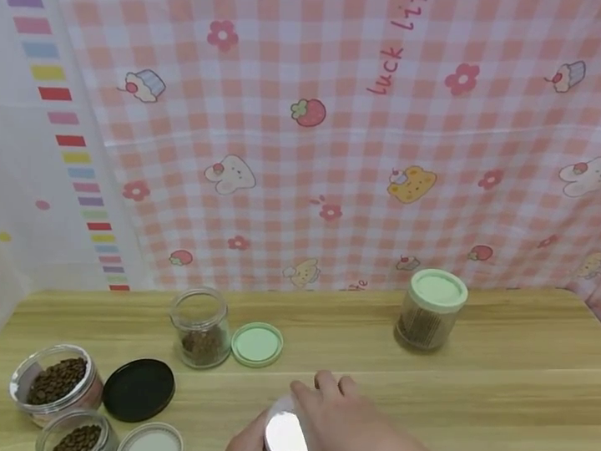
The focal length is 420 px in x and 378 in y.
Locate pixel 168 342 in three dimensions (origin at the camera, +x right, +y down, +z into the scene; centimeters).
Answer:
(-21.1, 20.9, 65.8)

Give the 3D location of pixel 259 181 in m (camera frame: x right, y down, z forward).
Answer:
(-0.059, -0.069, 0.596)

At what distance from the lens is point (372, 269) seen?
0.730 metres

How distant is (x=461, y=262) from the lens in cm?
73.1

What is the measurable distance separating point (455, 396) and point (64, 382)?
0.553 metres

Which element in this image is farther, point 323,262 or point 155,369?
point 323,262

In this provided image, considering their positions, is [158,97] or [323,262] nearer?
[158,97]

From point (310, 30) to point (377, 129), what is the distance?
0.527ft

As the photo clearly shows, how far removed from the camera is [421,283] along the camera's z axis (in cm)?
60.3

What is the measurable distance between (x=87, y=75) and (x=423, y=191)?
0.461m

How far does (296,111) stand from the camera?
0.515m

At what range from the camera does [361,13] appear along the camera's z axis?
0.454 m

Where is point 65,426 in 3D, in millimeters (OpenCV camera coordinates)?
(-301, 287, 522)

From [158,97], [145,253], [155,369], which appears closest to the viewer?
[158,97]

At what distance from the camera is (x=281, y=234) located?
0.668 m

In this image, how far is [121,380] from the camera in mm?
604

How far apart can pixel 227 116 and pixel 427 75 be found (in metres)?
0.246

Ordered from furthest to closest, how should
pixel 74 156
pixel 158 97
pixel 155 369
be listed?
pixel 155 369
pixel 74 156
pixel 158 97

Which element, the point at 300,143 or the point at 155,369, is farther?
the point at 155,369

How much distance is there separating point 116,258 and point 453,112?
22.47 inches

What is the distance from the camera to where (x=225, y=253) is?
692 millimetres

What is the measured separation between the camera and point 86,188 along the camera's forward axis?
0.585m

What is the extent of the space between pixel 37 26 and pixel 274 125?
0.282 m
